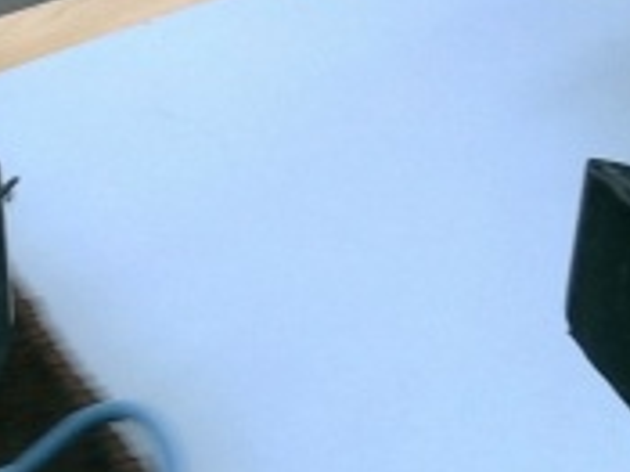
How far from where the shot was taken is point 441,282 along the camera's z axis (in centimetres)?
38.6

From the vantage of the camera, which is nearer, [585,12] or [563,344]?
[563,344]

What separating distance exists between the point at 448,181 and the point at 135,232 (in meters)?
0.173

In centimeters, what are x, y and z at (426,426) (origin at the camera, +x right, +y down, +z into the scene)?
(4.3, 7.5, 32.9)

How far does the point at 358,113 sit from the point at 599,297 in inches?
14.94

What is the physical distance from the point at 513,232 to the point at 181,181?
0.172 m

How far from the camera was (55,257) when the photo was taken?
36.1 centimetres

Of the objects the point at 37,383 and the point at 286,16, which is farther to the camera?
the point at 286,16

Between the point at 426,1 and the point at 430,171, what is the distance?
0.195 metres

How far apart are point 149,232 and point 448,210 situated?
0.156 m

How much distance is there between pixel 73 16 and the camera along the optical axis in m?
0.538

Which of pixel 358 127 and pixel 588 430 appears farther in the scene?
pixel 358 127

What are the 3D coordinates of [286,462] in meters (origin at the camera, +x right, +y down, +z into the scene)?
(-0.012, 0.086, 0.308)

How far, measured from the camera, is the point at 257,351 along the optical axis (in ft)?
1.122

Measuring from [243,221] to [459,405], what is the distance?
134 mm

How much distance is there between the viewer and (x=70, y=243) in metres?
0.369

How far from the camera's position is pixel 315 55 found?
51.0 cm

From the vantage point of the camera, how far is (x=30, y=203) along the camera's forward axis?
38.4 cm

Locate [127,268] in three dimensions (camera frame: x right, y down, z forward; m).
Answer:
(-0.088, 0.015, 0.363)

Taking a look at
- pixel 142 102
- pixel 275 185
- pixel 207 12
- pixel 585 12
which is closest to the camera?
pixel 275 185

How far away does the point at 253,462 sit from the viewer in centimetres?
30.6

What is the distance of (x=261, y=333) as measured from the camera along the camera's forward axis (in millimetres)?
348

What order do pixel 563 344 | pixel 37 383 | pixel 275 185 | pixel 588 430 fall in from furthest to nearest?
pixel 275 185 > pixel 563 344 > pixel 588 430 > pixel 37 383
